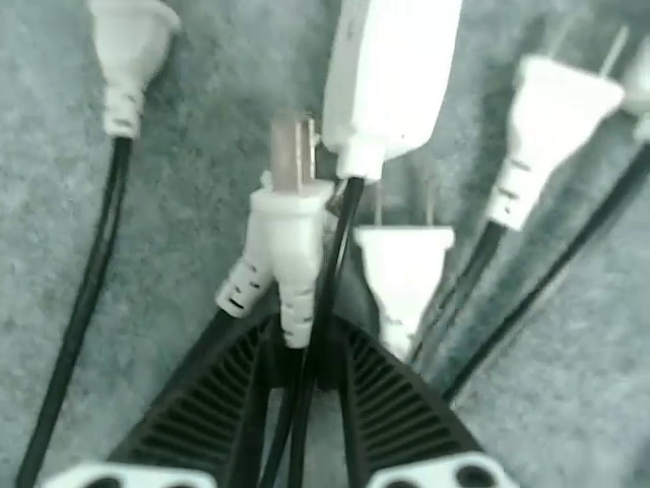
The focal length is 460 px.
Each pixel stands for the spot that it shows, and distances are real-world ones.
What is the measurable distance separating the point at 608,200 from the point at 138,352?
0.432 feet

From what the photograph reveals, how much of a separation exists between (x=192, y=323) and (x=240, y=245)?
27 mm

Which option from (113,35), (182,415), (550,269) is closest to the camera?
(182,415)

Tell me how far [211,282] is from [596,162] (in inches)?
4.20

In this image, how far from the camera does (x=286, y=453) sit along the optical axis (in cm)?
12.5

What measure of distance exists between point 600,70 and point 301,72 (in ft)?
0.26

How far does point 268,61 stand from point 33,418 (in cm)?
13.1

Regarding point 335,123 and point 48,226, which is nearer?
point 335,123

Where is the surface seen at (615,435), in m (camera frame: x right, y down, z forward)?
(0.067, 0.045, 0.109)

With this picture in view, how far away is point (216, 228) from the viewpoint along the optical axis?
0.437 ft

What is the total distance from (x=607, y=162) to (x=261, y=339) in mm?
94

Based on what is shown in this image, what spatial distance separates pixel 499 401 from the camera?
115mm

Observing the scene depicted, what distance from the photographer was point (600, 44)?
0.11 meters

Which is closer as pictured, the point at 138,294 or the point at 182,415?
the point at 182,415

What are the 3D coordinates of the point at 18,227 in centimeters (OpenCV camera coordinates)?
(-10.2, -0.6, 14.7)

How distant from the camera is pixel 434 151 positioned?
0.398ft

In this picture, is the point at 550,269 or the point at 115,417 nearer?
the point at 550,269

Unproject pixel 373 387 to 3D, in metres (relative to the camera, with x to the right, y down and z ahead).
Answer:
(0.008, 0.030, 0.096)

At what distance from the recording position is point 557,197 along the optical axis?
0.11 m

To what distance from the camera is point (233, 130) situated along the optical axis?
0.439 ft

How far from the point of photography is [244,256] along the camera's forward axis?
0.12 m

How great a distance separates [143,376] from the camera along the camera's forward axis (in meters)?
0.14

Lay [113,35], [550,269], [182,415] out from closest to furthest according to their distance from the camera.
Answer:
1. [182,415]
2. [550,269]
3. [113,35]
